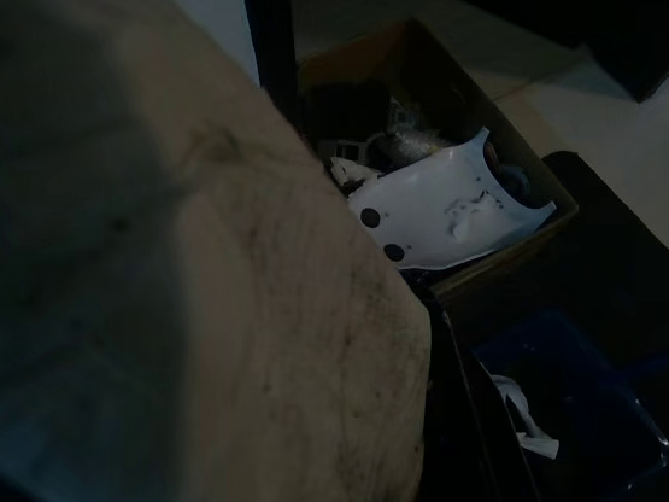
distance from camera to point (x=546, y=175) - 718 millimetres
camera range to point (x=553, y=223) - 682 millimetres
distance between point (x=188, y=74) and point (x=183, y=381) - 41 millimetres
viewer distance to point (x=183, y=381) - 66 millimetres
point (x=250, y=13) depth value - 305 millimetres
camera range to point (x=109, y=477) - 59 millimetres
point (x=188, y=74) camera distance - 64 millimetres
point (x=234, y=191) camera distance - 69 millimetres
